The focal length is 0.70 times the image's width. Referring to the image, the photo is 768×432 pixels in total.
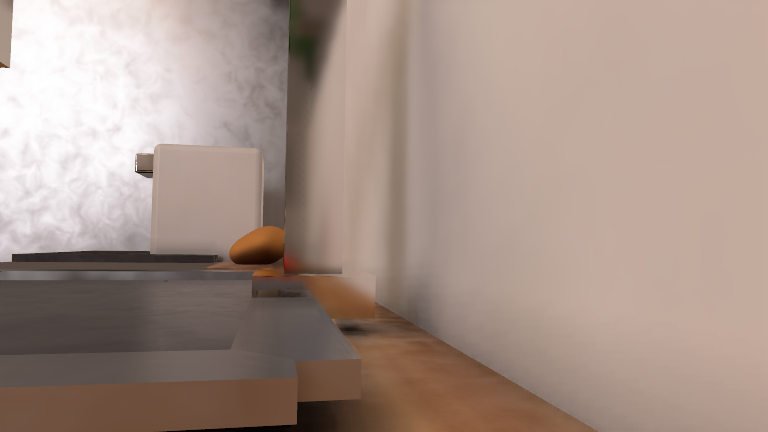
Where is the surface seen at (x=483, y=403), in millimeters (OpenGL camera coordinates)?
(39, -73, -209)

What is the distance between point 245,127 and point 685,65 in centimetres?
169.5

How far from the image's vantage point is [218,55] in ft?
5.676

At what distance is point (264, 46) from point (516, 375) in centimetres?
170.5

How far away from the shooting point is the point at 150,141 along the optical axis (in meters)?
1.676

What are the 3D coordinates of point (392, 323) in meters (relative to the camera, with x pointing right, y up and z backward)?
(0.007, -0.083, -0.416)

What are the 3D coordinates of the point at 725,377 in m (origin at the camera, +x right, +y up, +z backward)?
(0.082, -0.039, -0.129)

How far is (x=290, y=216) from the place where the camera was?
0.369 m

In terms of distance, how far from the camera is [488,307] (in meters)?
0.272

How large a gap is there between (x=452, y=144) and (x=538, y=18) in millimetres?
116

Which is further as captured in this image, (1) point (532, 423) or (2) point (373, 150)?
(2) point (373, 150)

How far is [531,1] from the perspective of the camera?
0.766ft

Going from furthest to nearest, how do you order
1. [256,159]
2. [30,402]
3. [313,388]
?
1. [256,159]
2. [313,388]
3. [30,402]

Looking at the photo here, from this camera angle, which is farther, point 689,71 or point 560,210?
point 560,210

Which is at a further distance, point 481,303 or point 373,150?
point 373,150

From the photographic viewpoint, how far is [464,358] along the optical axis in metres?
0.291

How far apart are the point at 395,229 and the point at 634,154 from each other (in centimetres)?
32.9

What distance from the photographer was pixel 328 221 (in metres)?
0.374

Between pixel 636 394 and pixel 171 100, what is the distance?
175.5 cm

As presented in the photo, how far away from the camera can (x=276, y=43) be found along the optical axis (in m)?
1.769

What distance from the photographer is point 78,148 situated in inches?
64.33

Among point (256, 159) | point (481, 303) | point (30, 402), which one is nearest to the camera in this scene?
point (30, 402)

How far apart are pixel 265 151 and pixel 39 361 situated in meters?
1.635
